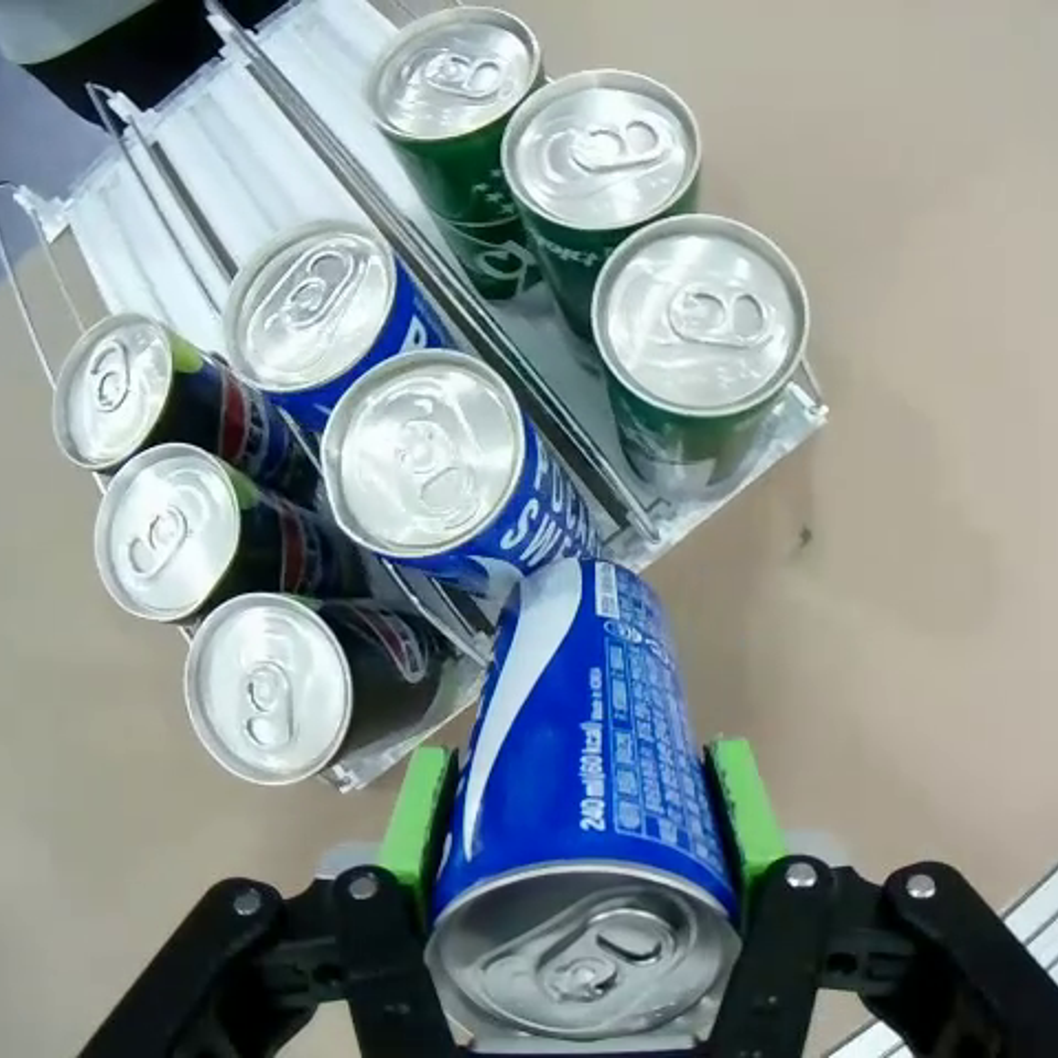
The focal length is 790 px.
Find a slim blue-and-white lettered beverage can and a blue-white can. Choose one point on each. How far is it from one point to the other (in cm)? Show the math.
Slim blue-and-white lettered beverage can: at (585, 904), depth ≈ 10.0 cm
Blue-white can: at (325, 307), depth ≈ 18.0 cm
Offset in the image plane ≈ 12.3 cm
Depth offset = 18.0 − 10.0 = 8.0 cm
Distance = √(offset in the image plane² + depth offset²) = √(12.3² + 8.0²) = 14.7 cm
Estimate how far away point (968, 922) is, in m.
0.088
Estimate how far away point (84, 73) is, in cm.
41.3
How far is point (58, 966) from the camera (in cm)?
32.3
